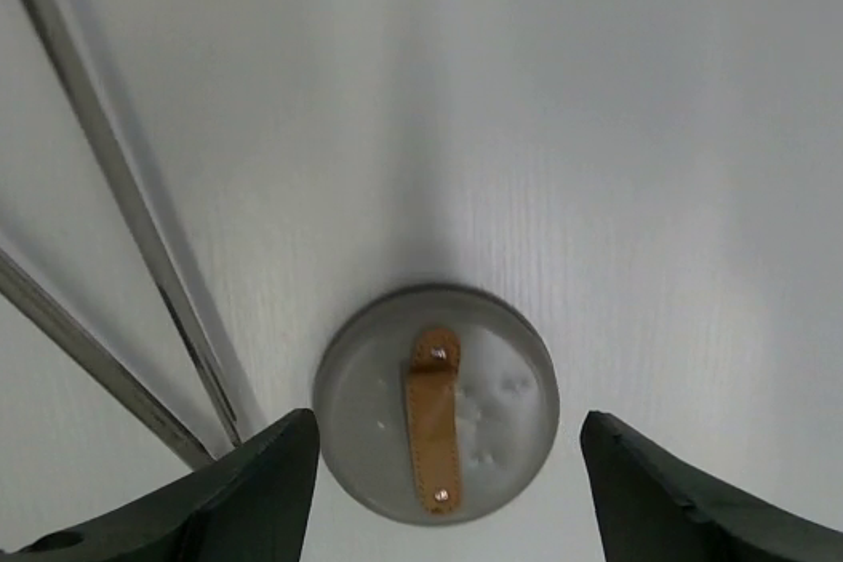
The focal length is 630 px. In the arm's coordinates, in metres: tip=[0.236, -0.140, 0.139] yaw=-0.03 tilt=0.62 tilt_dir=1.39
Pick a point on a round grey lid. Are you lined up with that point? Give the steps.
Round grey lid: at (435, 420)
Going straight down, the gripper lands at: (430, 335)
Error right in the image: about 0.002 m
Error up in the image: about -0.034 m
Image right, in the arm's axes = (cos(yaw), sin(yaw)) = (cos(-0.03), sin(-0.03)) = (1.000, -0.030)
Image up, in the arm's axes = (-sin(yaw), cos(yaw)) = (0.030, 1.000)
Move = error right * image right + error up * image up = 0.002 * (1.000, -0.030) + (-0.034) * (0.030, 1.000) = (0.001, -0.034) m
Goal = tip + move = (0.236, -0.140) + (0.001, -0.034) = (0.237, -0.174) m
Distance to move = sqrt(0.001^2 + (-0.034)^2) = 0.034 m
Lined up (within 0.02 m)? 0.034 >= 0.02, so no
